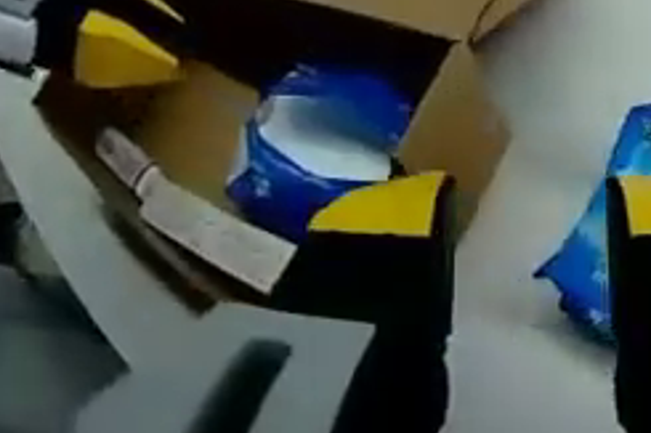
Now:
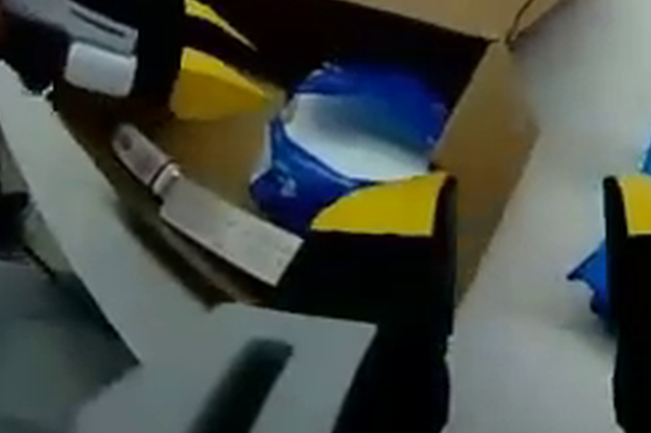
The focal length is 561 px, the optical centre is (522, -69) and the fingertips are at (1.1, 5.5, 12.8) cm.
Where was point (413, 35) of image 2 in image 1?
[381, 37]
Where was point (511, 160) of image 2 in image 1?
[484, 160]
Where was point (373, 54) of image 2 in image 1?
[344, 56]
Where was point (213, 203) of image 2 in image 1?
[193, 203]
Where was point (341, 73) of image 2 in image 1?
[314, 74]
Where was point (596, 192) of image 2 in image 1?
[574, 192]
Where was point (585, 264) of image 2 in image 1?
[551, 262]
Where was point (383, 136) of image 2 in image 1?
[350, 135]
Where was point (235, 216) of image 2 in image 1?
[214, 216]
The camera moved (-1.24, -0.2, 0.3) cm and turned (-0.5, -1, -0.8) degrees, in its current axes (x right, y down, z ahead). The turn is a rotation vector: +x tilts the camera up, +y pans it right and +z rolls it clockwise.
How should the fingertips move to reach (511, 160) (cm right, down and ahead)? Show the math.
Same point in image 1: (484, 160)
Lens distortion: too large to triangulate
Estimated depth: about 26.1 cm
Right of the camera: about -0.5 cm
Down from the camera: about 11.3 cm
From the fingertips = (right, down, depth) - fingertips = (-0.5, 11.3, 26.1) - (1.1, 5.5, 12.8) = (-1.6, 5.8, 13.3) cm
Is that point where the fingertips would close? no
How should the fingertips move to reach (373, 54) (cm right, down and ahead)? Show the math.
Same point in image 1: (344, 56)
Lens distortion: too large to triangulate
Estimated depth: about 29.6 cm
Right of the camera: about -8.2 cm
Down from the camera: about 6.8 cm
From the fingertips = (right, down, depth) - fingertips = (-8.2, 6.8, 29.6) - (1.1, 5.5, 12.8) = (-9.3, 1.3, 16.8) cm
Is that point where the fingertips would close? no
